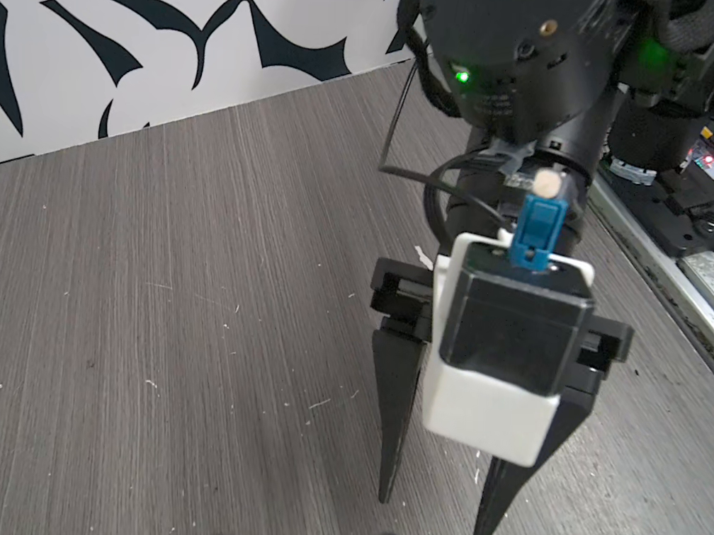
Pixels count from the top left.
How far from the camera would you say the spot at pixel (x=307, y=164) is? 0.495 m.
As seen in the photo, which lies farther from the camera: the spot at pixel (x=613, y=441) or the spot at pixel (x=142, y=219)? The spot at pixel (x=142, y=219).
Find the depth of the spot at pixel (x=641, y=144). 0.426 m.
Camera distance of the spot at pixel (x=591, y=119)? 0.213 m.
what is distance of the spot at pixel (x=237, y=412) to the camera 0.334 m.
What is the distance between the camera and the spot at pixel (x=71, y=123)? 0.555 m.
